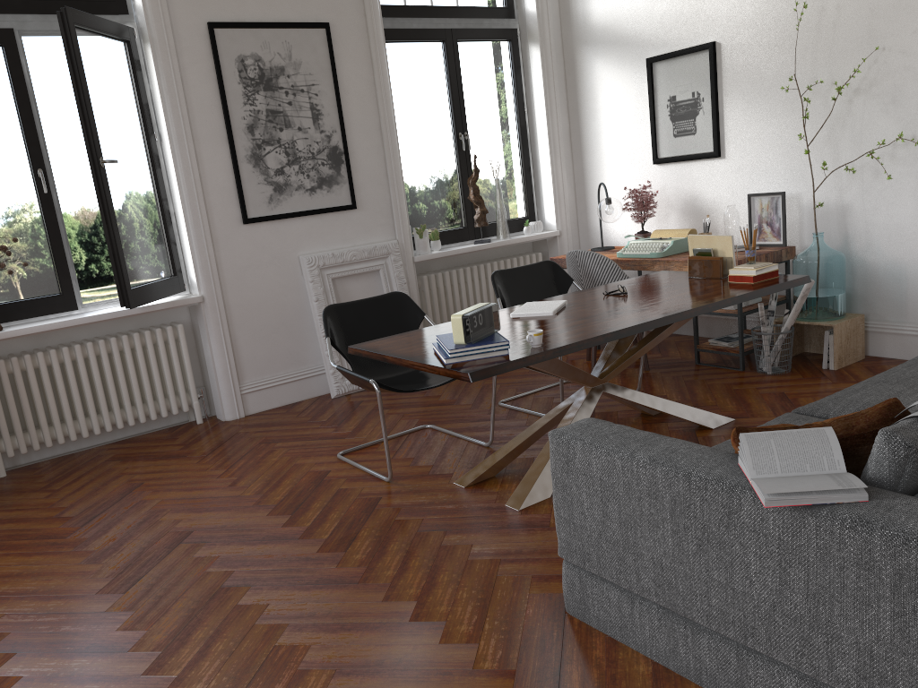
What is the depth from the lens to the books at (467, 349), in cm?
334.6
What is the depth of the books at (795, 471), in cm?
192.5
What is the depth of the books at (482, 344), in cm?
334.2
